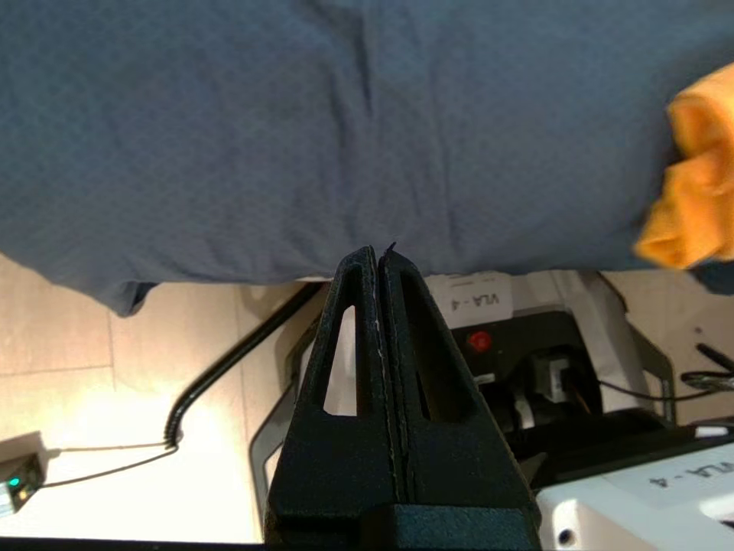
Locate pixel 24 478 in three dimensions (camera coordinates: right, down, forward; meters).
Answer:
(-0.530, 0.315, 0.722)

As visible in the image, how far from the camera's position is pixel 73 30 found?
0.22 meters

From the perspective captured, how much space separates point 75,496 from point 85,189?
0.74 metres

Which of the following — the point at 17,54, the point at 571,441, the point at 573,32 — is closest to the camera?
the point at 17,54

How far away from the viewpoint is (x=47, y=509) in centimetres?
75.9

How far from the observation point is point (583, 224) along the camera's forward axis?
330 millimetres

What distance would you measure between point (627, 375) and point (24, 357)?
2.902 ft

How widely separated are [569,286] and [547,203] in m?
0.39

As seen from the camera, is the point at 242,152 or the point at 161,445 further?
the point at 161,445

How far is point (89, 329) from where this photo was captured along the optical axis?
2.481 ft

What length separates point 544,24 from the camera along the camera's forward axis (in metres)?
0.27

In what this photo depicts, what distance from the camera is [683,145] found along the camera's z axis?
0.30 m

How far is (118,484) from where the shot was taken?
78.1 centimetres

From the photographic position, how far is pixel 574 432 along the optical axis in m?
0.43

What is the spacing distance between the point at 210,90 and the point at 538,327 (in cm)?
52.9

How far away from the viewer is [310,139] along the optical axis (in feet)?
0.84

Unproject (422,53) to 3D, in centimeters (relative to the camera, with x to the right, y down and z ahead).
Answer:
(2.7, -11.1, 25.3)

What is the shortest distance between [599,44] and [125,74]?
0.24 m

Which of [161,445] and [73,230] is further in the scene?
[161,445]

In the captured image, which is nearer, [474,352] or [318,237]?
[318,237]

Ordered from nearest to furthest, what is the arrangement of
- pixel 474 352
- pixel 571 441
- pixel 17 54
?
pixel 17 54, pixel 571 441, pixel 474 352

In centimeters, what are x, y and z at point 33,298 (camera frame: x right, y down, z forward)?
(-52.6, 3.5, 74.2)

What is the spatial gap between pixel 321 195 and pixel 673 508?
10.61 inches
